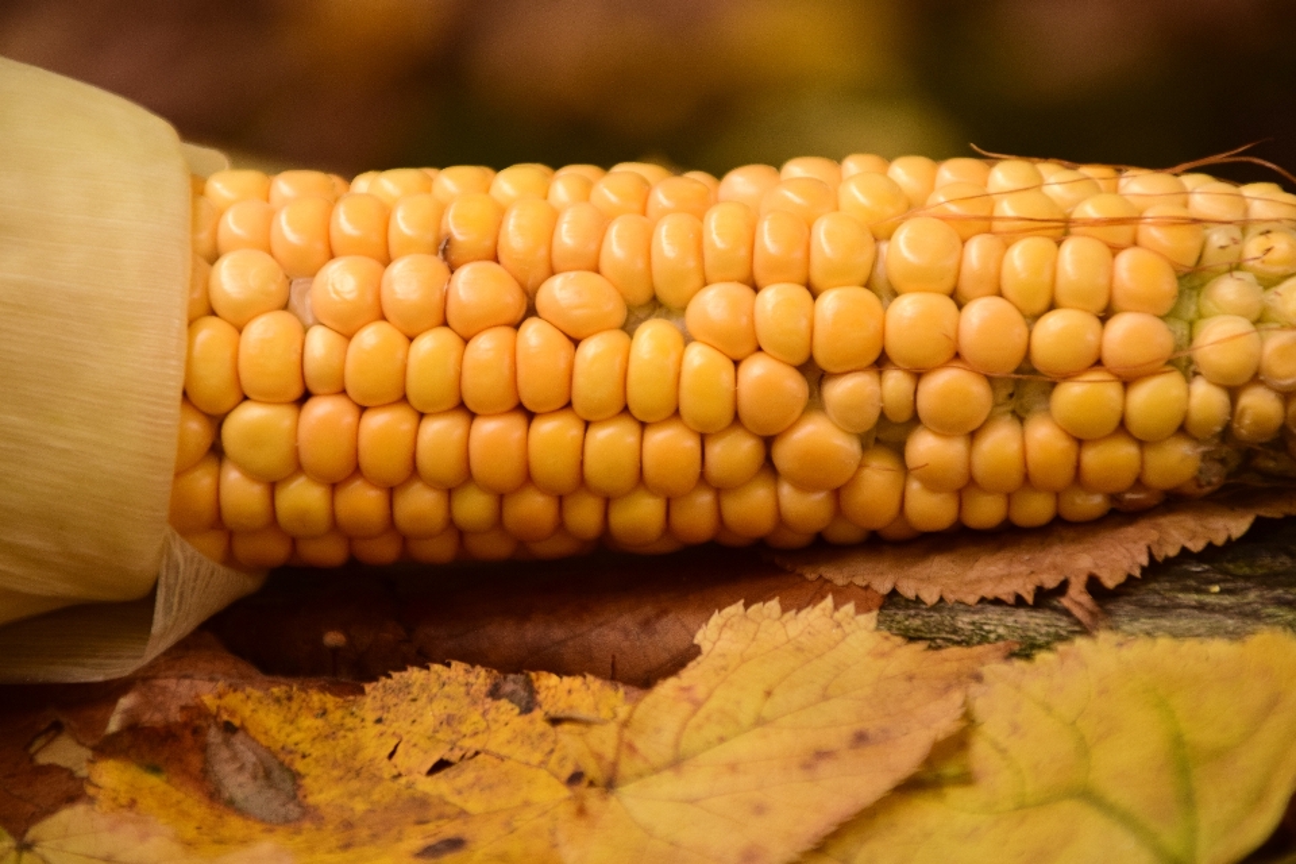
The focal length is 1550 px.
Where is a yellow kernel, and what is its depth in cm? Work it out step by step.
Location: (654, 370)
Edge pixels: (648, 421), (659, 319)
Size in pixels = sqrt((659 - 648)^2 + (421 - 319)^2) = 103 px
Actual size: about 1.0 cm
Depth = focal length * actual size / size in pixels = 1550 * 1.0 / 103 = 15.0 cm
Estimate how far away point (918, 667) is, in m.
0.140
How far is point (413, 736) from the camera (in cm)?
14.3
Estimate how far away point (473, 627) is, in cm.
16.5
